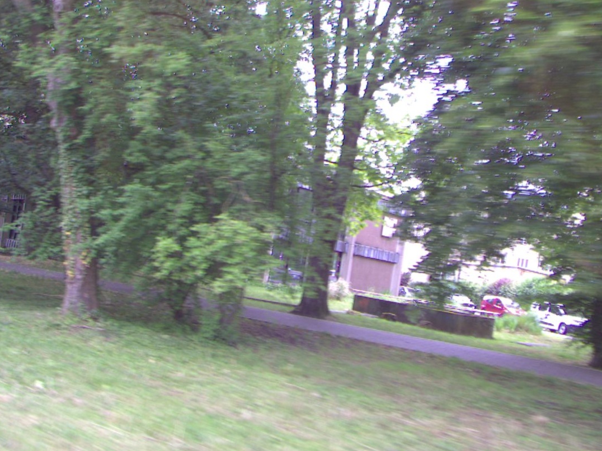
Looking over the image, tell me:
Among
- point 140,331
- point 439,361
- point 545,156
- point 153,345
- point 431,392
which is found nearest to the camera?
point 545,156

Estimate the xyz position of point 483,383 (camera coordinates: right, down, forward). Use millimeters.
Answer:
(3033, 2525, 8915)

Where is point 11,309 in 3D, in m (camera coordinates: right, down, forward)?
(-5.65, 1.58, 10.77)

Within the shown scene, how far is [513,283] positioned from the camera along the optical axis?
4375 centimetres

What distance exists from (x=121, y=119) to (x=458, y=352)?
818cm

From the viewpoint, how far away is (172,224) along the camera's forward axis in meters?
9.16

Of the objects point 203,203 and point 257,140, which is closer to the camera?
point 203,203

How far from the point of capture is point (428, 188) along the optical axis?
895 centimetres

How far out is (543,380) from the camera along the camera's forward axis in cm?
954

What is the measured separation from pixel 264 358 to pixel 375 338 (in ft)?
14.1

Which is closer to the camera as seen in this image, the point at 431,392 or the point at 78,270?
the point at 431,392

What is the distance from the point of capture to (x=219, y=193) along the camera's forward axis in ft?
30.9

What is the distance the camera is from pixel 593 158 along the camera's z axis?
16.0 feet

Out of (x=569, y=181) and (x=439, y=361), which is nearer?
(x=569, y=181)

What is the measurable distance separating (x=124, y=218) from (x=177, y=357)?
2911mm

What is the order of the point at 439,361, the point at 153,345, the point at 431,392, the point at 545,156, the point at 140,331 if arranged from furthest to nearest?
the point at 439,361, the point at 140,331, the point at 153,345, the point at 431,392, the point at 545,156

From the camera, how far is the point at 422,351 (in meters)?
11.3

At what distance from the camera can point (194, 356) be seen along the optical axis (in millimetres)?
8148

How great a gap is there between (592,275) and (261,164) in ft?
18.2

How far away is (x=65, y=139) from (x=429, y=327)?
1416cm

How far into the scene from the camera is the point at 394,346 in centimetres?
1167

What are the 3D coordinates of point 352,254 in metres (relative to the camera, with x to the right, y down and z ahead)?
(3.28, 1.82, 35.39)

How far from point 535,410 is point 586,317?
8116mm
